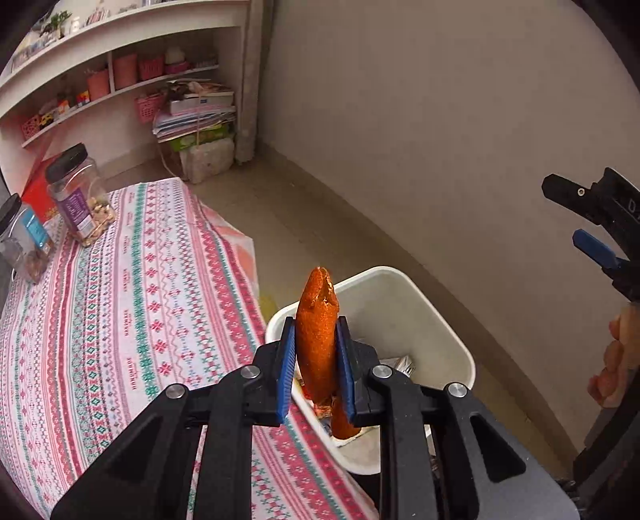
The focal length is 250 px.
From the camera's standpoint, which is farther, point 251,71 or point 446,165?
point 251,71

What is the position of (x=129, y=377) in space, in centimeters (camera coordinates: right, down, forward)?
(-21.2, 13.0, 20.0)

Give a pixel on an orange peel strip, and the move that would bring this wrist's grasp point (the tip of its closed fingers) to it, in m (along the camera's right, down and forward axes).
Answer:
(317, 340), offset (0.001, -0.002, -0.027)

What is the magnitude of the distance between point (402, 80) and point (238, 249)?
1.683 feet

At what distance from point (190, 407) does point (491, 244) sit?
0.566 metres

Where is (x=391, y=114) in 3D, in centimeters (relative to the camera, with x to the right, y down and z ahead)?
(18.2, -36.2, 49.2)

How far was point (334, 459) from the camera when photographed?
0.185 m

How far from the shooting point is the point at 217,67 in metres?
0.752

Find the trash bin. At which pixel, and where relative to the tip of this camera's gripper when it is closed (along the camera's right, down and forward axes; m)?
(400,280), offset (0.124, -0.012, 0.215)

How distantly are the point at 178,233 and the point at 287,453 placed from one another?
1.092 ft

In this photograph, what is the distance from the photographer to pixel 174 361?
22.7 centimetres

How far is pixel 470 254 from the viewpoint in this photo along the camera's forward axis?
1.583 feet

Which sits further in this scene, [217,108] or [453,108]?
[217,108]

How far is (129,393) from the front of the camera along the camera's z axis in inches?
7.45

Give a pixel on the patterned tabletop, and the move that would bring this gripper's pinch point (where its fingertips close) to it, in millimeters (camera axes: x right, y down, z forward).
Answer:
(140,320), offset (-219, 35, 115)

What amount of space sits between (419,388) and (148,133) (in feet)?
4.489

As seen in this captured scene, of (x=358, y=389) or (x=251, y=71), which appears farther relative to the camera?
(x=251, y=71)

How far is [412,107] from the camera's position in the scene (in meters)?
0.440

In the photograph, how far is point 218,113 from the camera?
2.414 feet

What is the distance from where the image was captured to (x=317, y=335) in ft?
0.344
